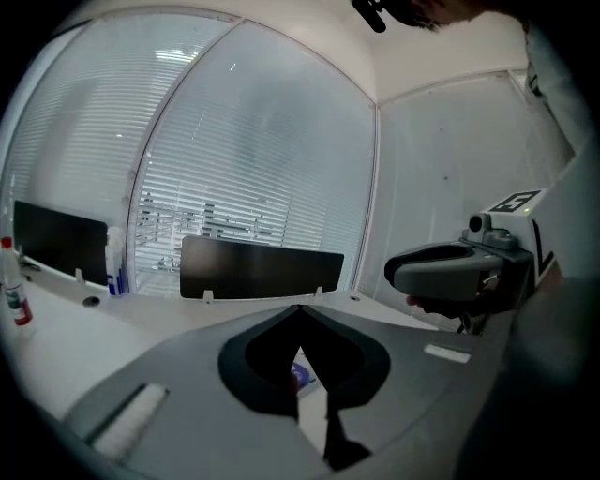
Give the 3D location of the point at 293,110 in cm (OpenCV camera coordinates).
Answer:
(-3.1, -59.5, 52.3)

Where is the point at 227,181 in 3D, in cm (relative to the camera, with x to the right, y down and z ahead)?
(-26.0, -20.3, 45.2)

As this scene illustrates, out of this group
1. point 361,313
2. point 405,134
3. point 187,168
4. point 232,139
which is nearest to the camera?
point 187,168

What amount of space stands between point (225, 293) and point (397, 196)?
104.6 cm

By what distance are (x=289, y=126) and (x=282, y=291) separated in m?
0.741

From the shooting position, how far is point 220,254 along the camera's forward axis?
459mm

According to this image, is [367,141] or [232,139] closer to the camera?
[232,139]

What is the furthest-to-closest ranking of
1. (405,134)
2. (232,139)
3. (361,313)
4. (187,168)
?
(405,134), (361,313), (232,139), (187,168)

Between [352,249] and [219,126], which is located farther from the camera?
[352,249]

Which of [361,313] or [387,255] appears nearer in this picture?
[361,313]

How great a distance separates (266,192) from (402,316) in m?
0.888

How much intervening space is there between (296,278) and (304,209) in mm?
321

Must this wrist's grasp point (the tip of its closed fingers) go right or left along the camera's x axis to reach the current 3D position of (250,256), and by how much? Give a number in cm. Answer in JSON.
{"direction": "left", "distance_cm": 19.6}

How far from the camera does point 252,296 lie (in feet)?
1.788

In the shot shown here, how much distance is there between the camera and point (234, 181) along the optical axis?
466 mm

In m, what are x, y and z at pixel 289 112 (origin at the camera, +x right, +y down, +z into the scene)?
(-0.051, -0.567, 0.515)

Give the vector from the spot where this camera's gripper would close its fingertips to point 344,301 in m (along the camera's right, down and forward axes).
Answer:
(0.227, 0.285, 0.590)

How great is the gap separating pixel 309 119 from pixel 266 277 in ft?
2.509

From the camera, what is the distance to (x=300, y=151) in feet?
1.894

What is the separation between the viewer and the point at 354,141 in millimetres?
748

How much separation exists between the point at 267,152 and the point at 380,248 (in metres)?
0.828

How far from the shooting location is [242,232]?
508 mm

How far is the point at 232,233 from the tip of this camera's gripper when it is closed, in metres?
0.464

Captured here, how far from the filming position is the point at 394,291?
2.351 feet

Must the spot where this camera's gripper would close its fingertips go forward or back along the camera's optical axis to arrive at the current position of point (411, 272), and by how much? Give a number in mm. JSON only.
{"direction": "back", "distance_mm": 25}

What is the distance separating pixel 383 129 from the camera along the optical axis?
32.52 inches

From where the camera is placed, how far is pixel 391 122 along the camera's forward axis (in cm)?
76.9
